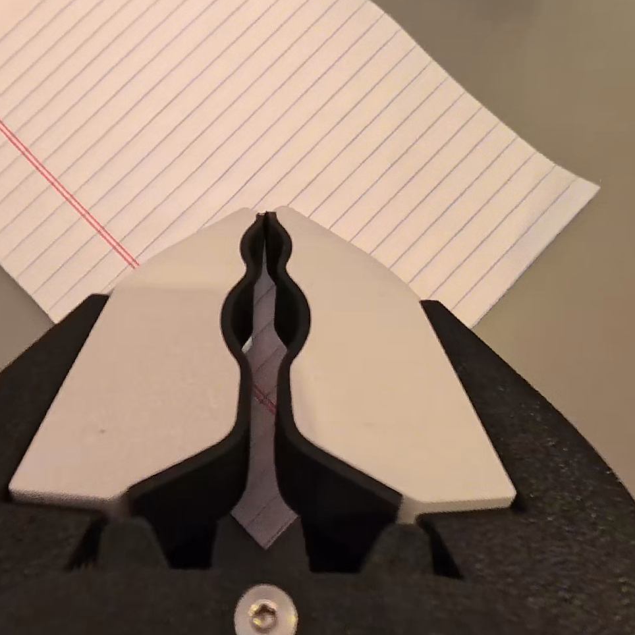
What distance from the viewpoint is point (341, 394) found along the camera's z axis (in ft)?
0.263

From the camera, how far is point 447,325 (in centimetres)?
9.5

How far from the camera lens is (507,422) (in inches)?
3.13

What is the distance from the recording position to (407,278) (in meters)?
0.146

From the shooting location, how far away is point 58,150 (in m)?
0.143

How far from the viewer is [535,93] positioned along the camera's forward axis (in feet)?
0.503

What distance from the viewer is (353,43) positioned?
0.487 feet

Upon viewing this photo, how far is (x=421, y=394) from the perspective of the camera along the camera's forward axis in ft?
0.268

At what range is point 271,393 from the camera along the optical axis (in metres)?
0.146
